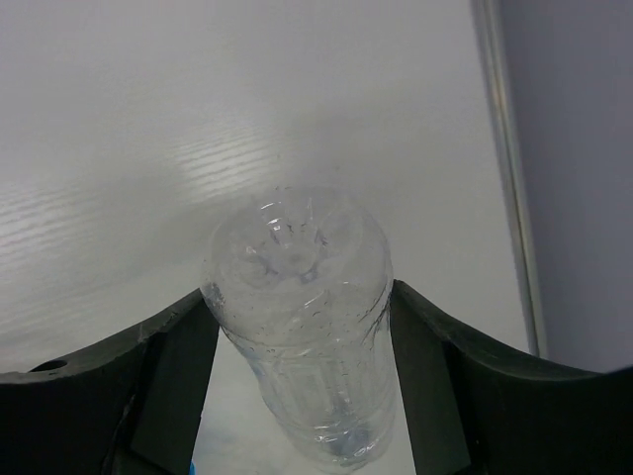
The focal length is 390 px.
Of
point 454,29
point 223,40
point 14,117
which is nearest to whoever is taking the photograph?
point 14,117

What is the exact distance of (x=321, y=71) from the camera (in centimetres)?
26.2

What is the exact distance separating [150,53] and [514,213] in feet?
1.025

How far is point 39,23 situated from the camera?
202mm

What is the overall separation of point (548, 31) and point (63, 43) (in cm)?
34.0

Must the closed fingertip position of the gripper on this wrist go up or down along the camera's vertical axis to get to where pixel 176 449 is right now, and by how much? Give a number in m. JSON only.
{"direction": "down", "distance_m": 0.035}

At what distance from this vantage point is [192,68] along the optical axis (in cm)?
23.2

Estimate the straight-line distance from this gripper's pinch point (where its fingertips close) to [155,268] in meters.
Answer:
0.126

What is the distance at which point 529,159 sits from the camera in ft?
1.177

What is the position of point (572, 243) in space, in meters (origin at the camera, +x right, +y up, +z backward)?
(0.227, -0.003, -0.347)

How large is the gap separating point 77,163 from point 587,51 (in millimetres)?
355

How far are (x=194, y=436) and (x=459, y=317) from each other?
264mm

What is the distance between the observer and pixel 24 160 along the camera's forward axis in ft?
0.673

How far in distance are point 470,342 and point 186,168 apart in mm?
199

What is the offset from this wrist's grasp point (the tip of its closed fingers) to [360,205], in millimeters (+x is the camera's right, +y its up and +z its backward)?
(35, 44, -133)

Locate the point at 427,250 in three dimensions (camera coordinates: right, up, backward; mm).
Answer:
(86, -8, -309)

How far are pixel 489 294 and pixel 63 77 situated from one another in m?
0.342

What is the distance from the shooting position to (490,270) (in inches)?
13.24

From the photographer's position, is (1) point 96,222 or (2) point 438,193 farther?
(2) point 438,193

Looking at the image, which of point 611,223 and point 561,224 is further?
point 561,224

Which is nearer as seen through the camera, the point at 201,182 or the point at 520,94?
the point at 201,182

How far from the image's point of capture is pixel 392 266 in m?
0.298

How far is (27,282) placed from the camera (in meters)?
0.211

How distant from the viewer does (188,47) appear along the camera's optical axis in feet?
0.753

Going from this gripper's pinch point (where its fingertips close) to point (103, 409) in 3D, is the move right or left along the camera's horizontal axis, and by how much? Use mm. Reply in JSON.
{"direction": "left", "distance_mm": 32}

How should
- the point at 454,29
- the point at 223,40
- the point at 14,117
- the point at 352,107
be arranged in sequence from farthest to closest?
the point at 454,29 > the point at 352,107 > the point at 223,40 > the point at 14,117

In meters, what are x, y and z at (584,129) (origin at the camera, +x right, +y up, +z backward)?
(0.211, 0.088, -0.307)
